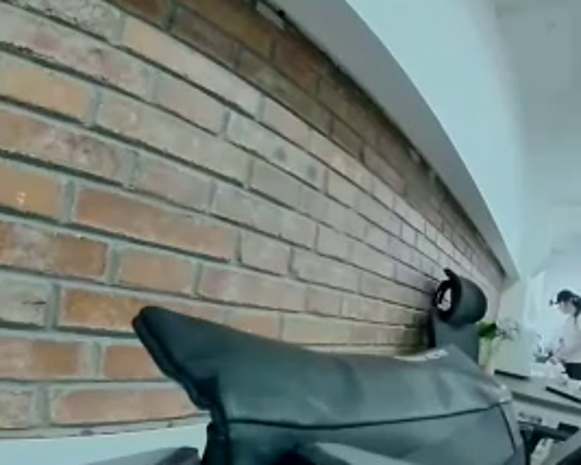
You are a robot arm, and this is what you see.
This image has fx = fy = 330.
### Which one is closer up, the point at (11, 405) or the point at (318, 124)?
The point at (11, 405) is the nearer one.

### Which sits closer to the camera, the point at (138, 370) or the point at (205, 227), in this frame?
I'd say the point at (138, 370).

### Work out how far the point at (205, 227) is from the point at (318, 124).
That's roughly 32.8 cm.

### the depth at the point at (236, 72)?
Depth: 49.7 cm.

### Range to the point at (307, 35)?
61.2 cm or so.

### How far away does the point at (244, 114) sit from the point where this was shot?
I'd estimate 50.8 cm.

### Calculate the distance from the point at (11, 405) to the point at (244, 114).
Approximately 50.4 cm.

